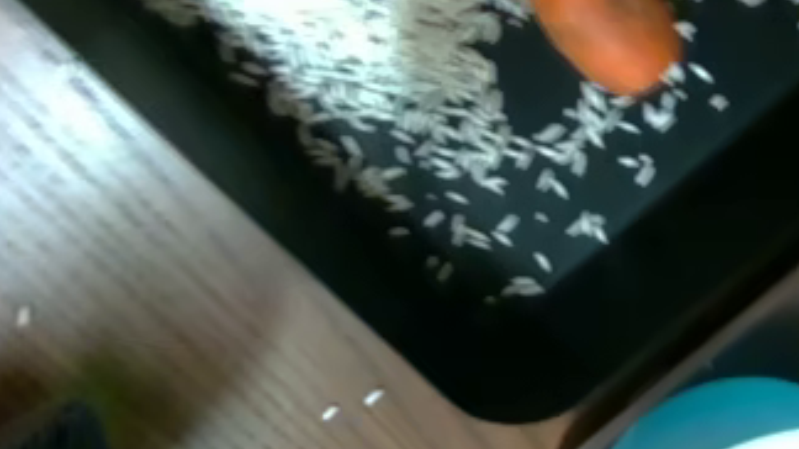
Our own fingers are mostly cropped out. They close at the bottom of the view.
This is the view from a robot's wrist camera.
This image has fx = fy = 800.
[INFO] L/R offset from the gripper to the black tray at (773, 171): 3 inches right
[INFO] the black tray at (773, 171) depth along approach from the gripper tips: 5 inches
